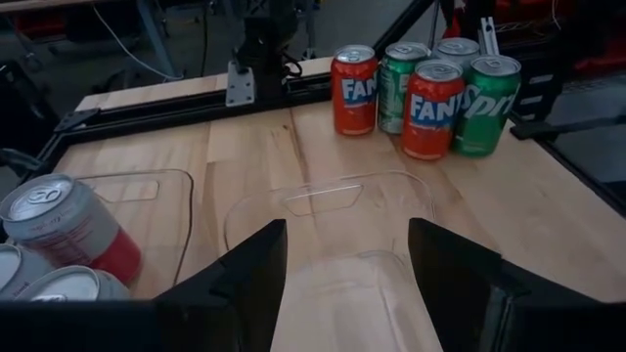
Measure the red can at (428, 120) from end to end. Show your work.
Real size ≈ 12.6 cm
Edge pixels: (421, 159), (441, 60)
Apparent size = sqrt((441 - 421)^2 + (159 - 60)^2) = 101 px
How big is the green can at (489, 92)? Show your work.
Real size ≈ 12.8 cm
Edge pixels: (476, 157), (498, 55)
Apparent size = sqrt((498 - 476)^2 + (157 - 55)^2) = 104 px
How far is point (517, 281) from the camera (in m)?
0.063
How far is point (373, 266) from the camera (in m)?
0.333
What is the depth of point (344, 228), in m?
0.372
